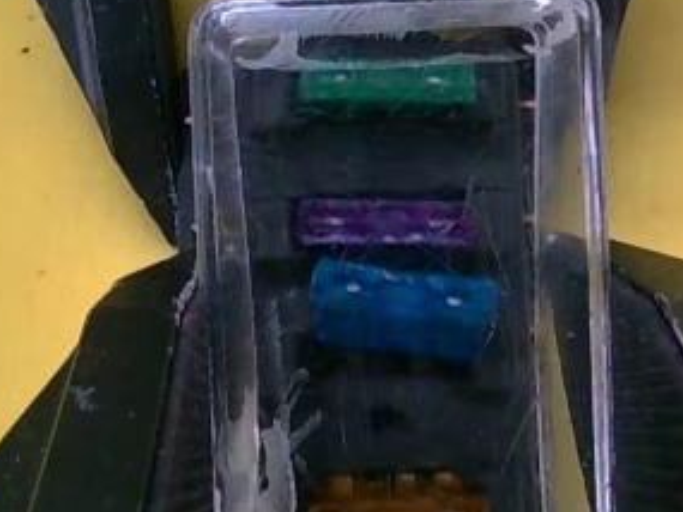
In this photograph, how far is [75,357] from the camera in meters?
0.075

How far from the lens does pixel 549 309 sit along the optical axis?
9.7 centimetres

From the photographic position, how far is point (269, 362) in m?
0.099

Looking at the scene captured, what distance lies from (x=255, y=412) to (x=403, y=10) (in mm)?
44

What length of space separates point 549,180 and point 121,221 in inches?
2.67

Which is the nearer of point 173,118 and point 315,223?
point 315,223

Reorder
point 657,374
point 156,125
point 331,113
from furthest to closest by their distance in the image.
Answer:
point 156,125
point 331,113
point 657,374

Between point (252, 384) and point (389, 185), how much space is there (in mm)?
25

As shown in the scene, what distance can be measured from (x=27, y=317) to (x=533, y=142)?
0.081m

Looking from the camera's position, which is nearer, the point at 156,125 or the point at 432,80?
the point at 432,80

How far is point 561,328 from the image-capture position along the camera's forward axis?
0.315 ft

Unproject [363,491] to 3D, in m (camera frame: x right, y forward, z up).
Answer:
(0.002, 0.098, -0.024)

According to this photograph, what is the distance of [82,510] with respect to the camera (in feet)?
0.207

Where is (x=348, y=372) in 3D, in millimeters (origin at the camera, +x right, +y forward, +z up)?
(1, 98, -12)

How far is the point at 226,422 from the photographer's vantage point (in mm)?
99

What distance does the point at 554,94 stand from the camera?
9.5cm

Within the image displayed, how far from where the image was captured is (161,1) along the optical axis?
0.122 meters

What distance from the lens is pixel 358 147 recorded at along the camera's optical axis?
3.87 inches

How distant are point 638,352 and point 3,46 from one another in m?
0.102

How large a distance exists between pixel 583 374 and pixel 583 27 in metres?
0.035

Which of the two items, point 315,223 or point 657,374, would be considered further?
point 315,223

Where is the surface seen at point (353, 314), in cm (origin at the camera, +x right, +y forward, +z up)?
(0.1, 9.6, -0.6)

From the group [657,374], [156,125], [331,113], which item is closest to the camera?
[657,374]
